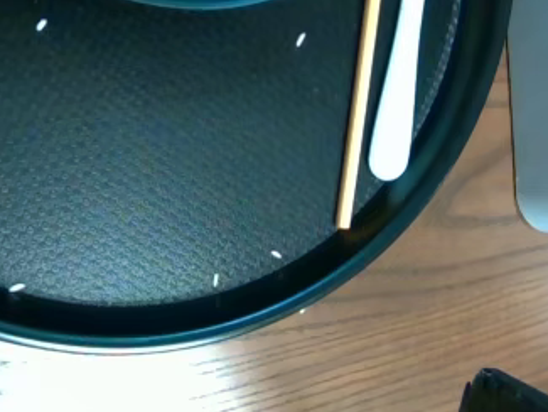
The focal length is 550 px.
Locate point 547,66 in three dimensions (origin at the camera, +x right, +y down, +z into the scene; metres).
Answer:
(0.137, -0.071, 0.295)

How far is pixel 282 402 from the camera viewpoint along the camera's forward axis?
29.5 centimetres

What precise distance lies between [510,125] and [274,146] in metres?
0.144

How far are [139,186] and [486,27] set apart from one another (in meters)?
0.192

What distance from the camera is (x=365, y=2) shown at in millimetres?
273

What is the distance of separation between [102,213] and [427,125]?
0.561 feet

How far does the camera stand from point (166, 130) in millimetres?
248

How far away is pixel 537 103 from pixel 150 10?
8.08 inches

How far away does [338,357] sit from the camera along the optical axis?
0.304 m

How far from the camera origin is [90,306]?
0.801ft

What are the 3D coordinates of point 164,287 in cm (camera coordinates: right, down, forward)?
(-5.3, 3.9, 25.6)

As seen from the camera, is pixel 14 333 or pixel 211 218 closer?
pixel 14 333

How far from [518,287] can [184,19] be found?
248mm

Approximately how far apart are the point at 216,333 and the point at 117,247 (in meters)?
0.061

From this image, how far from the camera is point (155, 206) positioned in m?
0.250

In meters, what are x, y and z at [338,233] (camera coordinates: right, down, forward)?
(0.031, 0.014, 0.285)

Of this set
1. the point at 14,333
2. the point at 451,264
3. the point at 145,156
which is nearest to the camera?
the point at 14,333

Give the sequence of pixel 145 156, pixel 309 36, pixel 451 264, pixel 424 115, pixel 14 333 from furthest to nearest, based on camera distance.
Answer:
pixel 451 264 → pixel 424 115 → pixel 309 36 → pixel 145 156 → pixel 14 333

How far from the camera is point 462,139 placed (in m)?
0.288

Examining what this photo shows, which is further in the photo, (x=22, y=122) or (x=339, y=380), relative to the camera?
(x=339, y=380)

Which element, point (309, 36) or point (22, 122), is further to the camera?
point (309, 36)

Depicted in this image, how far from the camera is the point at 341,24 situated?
0.272 m

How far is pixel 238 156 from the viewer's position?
0.262 m
